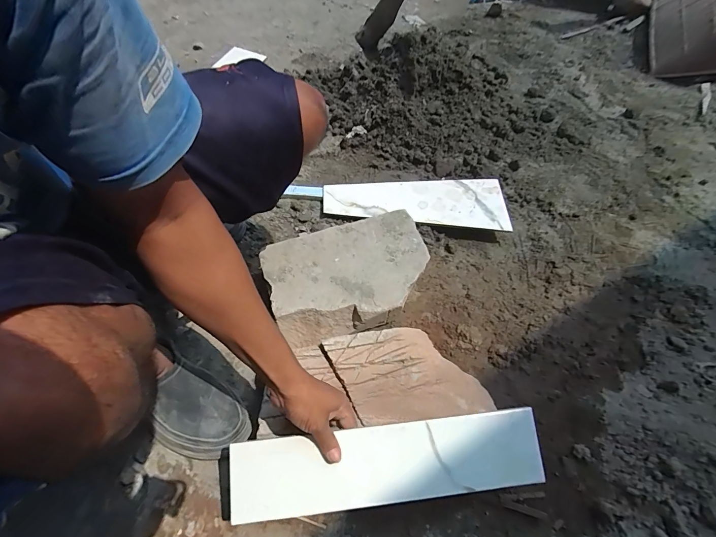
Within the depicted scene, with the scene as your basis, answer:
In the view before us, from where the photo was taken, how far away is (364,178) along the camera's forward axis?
82.0 cm

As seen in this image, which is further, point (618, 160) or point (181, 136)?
point (618, 160)

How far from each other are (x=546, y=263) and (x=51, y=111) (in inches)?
30.92

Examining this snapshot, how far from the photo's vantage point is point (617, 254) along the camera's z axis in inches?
28.46

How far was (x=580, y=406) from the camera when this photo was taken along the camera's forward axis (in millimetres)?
567

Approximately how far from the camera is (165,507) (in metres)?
0.469

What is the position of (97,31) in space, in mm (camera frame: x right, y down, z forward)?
(-150, -136, 194)

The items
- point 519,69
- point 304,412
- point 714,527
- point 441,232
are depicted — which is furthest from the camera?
point 519,69

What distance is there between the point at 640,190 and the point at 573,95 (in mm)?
403

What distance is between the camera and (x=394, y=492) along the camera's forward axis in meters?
0.420

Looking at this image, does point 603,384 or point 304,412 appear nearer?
point 304,412

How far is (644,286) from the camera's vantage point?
693 mm

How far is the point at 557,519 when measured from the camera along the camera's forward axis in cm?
49.4

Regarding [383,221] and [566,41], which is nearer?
[383,221]

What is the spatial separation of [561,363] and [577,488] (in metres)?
0.193

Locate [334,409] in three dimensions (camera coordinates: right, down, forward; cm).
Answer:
(-2.9, 17.7, 42.1)

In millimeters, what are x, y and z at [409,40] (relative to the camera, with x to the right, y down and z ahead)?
(132, -582, 861)

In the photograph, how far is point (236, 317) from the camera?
36.4 centimetres

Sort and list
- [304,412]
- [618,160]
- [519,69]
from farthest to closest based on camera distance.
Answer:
[519,69] → [618,160] → [304,412]

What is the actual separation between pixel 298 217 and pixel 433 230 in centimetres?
30.1

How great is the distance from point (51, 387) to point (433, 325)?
1.819ft

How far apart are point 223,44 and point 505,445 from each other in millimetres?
1332

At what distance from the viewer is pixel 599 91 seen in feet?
3.431
